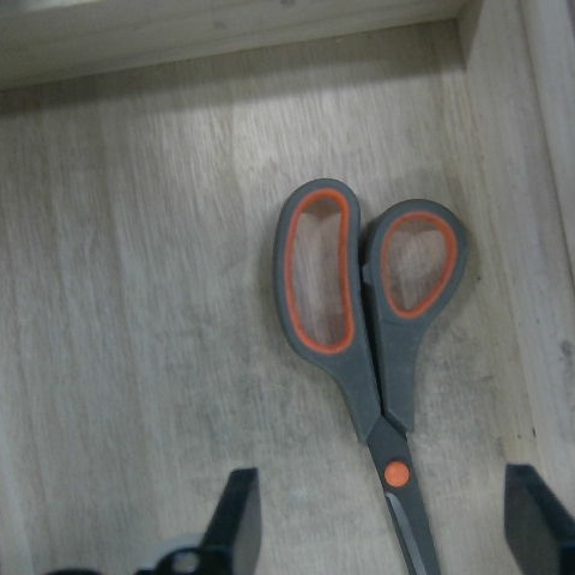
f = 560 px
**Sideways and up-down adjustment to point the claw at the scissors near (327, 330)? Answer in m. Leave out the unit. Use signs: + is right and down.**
-0.017, -0.034

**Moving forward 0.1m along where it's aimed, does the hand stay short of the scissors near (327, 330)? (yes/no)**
no

